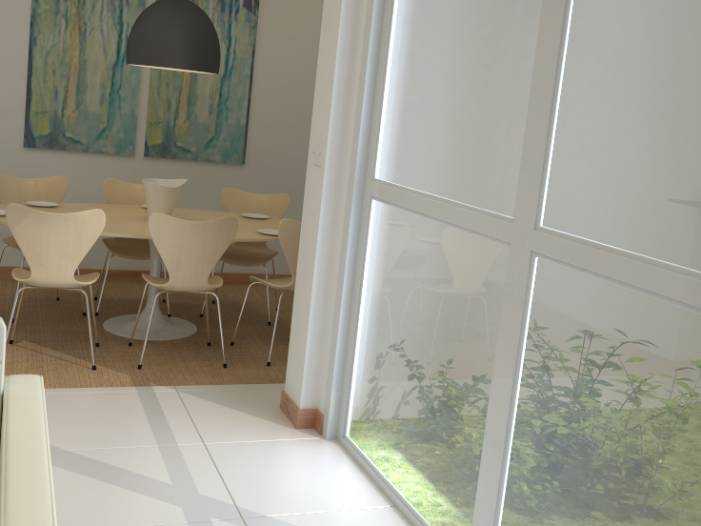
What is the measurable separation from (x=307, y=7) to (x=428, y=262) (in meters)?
4.25

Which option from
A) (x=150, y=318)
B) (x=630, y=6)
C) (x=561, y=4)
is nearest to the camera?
(x=630, y=6)

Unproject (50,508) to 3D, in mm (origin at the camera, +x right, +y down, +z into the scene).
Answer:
(-586, 477, 1662)

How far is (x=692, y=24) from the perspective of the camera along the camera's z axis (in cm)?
205

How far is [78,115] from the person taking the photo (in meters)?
6.43

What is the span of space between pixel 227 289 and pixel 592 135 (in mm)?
4943

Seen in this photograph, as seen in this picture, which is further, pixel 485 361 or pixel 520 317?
pixel 485 361

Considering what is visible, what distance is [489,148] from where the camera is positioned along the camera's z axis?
2911 millimetres

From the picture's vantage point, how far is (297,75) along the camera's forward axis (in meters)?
7.02

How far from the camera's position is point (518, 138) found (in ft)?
9.00

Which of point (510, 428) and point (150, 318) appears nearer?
point (510, 428)

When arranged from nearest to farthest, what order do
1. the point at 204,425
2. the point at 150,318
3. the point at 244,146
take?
1. the point at 204,425
2. the point at 150,318
3. the point at 244,146

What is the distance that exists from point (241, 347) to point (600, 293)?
3406mm

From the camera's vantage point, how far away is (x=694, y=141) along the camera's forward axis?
204 centimetres

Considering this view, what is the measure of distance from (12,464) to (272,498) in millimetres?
1736

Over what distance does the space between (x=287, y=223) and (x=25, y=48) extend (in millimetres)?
2765

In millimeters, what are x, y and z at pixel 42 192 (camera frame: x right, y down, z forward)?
(-2142, -493, 5813)

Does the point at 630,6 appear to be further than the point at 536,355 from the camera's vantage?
No

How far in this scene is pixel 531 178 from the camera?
104 inches

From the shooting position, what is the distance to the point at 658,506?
2139 mm

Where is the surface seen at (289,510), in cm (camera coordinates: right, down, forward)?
(-24, 96, 335)

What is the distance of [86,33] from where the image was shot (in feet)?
20.7

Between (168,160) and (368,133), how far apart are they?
131 inches
